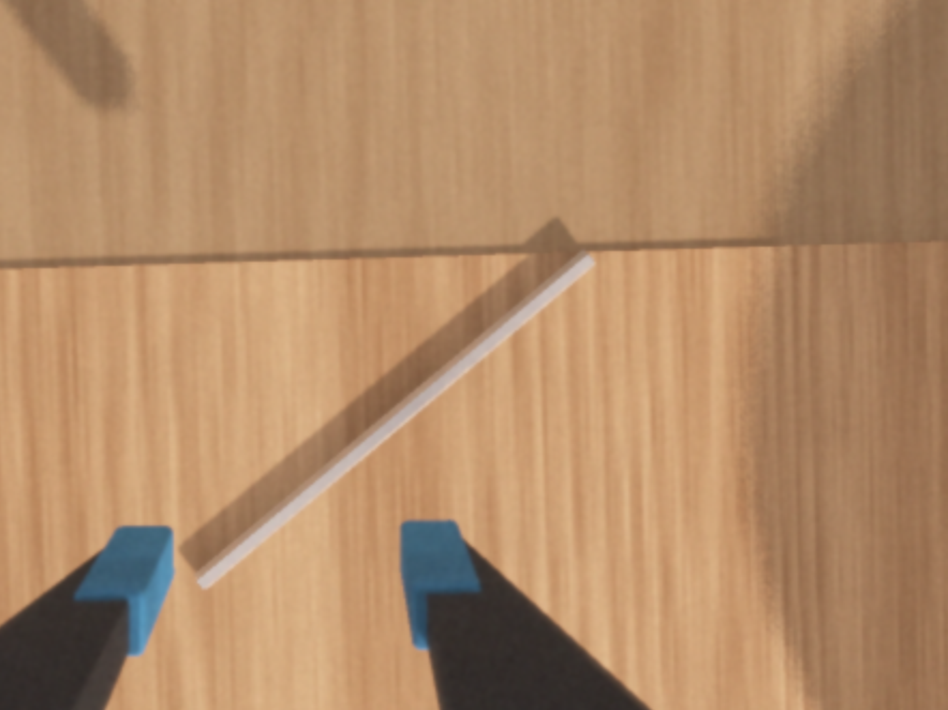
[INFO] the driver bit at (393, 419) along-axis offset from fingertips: 33 mm
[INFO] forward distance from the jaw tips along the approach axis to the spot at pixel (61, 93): 35 mm
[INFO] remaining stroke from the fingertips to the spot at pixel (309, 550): 36 mm
